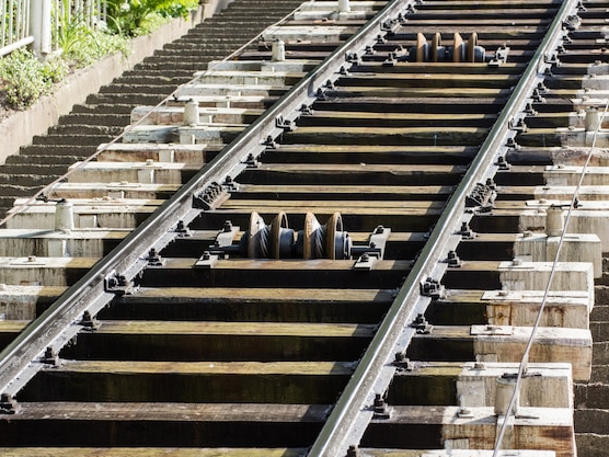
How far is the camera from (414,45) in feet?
49.1

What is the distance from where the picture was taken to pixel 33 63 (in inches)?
553

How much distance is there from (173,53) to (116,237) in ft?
24.8

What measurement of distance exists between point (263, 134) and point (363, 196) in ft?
4.84

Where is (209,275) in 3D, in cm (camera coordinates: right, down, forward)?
(-48, 24, 860)

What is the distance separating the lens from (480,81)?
13407 millimetres

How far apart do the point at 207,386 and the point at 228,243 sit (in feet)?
6.16

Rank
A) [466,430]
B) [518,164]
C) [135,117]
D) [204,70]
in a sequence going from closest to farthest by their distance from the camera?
[466,430], [518,164], [135,117], [204,70]

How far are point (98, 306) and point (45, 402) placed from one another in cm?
99

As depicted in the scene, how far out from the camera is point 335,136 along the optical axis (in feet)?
38.3

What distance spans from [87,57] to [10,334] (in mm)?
7527

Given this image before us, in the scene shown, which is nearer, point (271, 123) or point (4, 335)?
point (4, 335)

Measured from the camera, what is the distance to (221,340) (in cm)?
763

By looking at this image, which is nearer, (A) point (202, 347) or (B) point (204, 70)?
(A) point (202, 347)

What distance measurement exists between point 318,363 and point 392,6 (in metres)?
9.65

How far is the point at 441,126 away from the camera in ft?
39.7

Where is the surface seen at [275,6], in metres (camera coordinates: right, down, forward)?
(-0.33, -2.51, 19.35)

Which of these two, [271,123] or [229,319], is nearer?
[229,319]

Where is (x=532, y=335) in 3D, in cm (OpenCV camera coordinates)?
(95, 45, 713)

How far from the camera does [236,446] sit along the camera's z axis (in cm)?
679

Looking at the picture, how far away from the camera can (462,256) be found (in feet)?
29.1

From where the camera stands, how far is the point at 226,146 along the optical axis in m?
11.3

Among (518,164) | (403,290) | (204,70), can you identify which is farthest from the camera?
(204,70)
